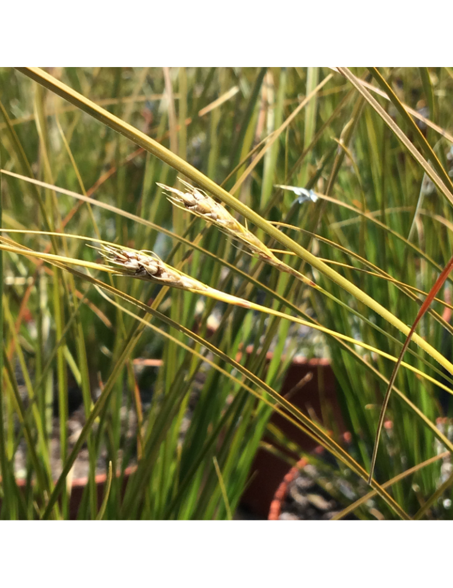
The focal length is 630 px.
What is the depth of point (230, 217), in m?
0.15
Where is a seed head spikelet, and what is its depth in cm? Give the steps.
Pixel: (225, 223)
Edges: (157, 183), (313, 285)
Size in the image = sqrt((313 - 157)^2 + (285 - 183)^2) = 186 px
Real size: about 4.3 cm
Distance = focal length * real size / size in the image = 630 * 4.3 / 186 = 14.6 cm
